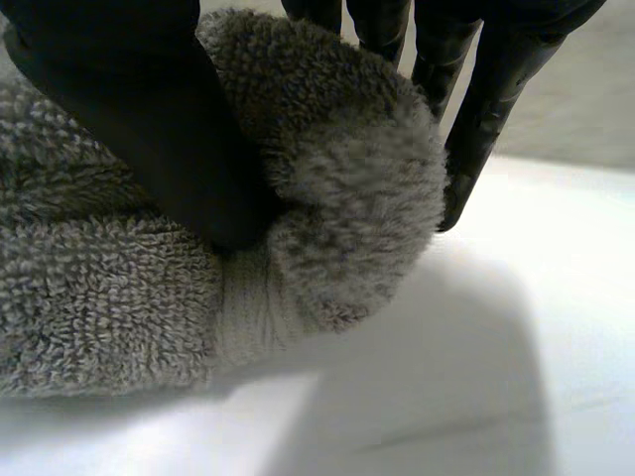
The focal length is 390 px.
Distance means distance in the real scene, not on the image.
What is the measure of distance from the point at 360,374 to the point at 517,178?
0.305 metres

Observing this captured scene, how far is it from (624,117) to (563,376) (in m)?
0.341

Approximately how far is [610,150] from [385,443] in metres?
0.452

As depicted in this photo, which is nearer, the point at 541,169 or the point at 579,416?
the point at 579,416

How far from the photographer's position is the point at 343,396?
11.97 inches

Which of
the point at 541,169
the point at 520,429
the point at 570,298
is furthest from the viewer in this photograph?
the point at 541,169

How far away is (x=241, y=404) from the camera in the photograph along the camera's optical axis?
0.971 feet

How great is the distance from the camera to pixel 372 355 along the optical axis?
32.5cm

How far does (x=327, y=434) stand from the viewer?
0.286 meters

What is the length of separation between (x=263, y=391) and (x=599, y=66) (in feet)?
1.700

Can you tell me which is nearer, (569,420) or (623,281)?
(569,420)

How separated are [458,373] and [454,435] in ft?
0.159

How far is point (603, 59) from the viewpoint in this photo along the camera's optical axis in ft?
1.489

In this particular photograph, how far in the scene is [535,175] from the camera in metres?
0.460

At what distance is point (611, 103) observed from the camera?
0.464 m

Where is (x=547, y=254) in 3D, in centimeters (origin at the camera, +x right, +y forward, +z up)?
(23.3, 38.8, -2.0)

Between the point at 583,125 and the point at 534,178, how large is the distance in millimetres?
110

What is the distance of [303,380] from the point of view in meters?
0.310

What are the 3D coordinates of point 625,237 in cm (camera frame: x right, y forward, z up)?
(32.1, 39.9, -0.3)

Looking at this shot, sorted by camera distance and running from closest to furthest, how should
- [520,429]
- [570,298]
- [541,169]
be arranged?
[520,429] → [570,298] → [541,169]

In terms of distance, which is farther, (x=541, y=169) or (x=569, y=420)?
(x=541, y=169)

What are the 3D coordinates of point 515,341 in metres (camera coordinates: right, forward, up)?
(0.173, 0.334, -0.092)

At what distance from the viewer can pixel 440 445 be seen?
0.284 metres
